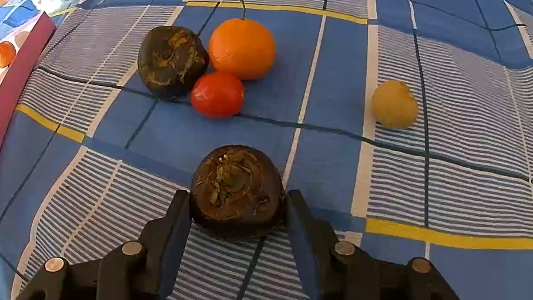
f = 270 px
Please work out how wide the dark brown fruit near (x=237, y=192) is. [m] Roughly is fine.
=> Approximately 0.04m.
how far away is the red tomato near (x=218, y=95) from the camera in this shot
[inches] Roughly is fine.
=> About 6in from the camera.
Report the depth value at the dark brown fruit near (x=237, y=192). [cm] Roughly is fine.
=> That's 11cm.
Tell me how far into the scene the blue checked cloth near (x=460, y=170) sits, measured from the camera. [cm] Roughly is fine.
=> 11cm from the camera.
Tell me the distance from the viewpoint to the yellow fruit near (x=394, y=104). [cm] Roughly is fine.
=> Its depth is about 12cm.
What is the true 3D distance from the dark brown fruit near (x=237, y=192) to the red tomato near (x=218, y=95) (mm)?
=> approx 59mm
